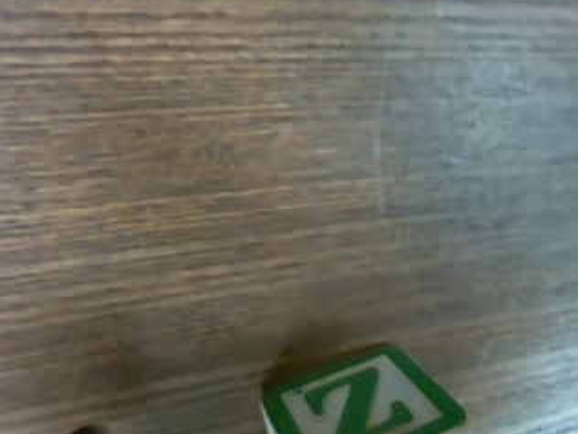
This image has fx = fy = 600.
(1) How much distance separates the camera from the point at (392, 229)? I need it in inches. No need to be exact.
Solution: Around 4 in.
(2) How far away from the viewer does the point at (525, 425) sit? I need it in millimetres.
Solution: It's 138 mm away.
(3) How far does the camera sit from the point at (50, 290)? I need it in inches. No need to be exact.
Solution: Maybe 4 in.
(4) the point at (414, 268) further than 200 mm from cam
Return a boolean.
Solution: False
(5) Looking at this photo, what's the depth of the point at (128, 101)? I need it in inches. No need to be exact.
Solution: Approximately 4 in.
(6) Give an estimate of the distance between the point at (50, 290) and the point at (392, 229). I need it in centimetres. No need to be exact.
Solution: Somewhere around 6 cm.
